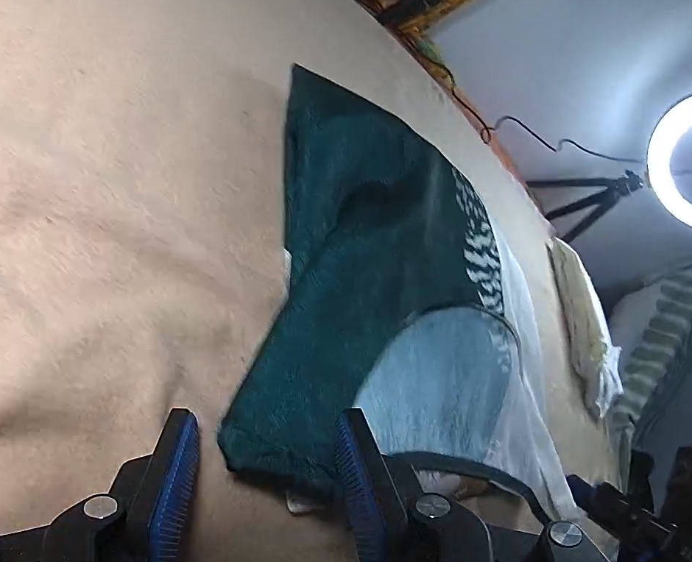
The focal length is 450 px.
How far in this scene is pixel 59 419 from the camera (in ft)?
0.286

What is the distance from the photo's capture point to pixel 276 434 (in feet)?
0.414

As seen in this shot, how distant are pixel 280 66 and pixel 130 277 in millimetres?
155

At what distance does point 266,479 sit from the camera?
12.7cm

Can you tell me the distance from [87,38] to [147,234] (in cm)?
8.5

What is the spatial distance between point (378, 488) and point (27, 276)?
9.7cm

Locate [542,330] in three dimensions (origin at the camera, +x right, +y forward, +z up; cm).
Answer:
(21.3, 45.0, -4.9)

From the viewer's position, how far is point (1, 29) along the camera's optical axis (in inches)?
4.02

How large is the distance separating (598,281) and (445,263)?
103.5 cm

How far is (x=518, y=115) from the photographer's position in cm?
59.1

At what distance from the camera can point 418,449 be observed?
0.157 metres

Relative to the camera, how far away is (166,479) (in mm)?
79

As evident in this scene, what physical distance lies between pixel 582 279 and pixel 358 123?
48.6 cm

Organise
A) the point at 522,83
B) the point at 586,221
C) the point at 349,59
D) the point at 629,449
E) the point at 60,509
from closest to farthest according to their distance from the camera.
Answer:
1. the point at 60,509
2. the point at 349,59
3. the point at 522,83
4. the point at 586,221
5. the point at 629,449

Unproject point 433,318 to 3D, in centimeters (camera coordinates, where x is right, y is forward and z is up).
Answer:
(3.6, 18.2, -1.5)

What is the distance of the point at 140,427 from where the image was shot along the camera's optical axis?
10.3 centimetres

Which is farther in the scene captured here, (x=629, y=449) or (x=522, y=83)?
(x=629, y=449)

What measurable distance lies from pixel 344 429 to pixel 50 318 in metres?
0.080

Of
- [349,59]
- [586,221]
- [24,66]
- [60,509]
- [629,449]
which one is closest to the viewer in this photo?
[60,509]

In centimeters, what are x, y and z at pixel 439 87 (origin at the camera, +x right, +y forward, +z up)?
(10.6, 44.8, 20.6)

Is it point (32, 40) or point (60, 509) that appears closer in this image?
point (60, 509)

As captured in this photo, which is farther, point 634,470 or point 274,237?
point 634,470

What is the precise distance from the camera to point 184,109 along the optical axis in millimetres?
155
